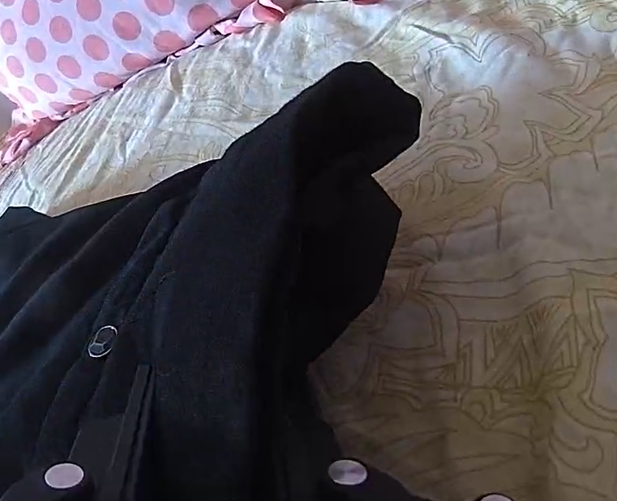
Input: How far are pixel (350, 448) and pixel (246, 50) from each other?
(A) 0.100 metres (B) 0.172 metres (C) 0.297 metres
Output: (C) 0.297 metres
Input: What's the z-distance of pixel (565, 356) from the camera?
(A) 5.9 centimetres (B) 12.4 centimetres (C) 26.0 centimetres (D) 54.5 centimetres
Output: (B) 12.4 centimetres
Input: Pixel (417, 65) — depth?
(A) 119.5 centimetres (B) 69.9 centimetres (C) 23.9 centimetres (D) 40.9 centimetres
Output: (C) 23.9 centimetres
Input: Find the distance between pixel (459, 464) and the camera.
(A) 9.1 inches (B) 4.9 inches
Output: (B) 4.9 inches
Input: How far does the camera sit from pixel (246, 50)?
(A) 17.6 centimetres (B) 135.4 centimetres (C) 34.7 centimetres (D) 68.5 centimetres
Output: (C) 34.7 centimetres
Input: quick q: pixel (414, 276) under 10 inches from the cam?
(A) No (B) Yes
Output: (B) Yes
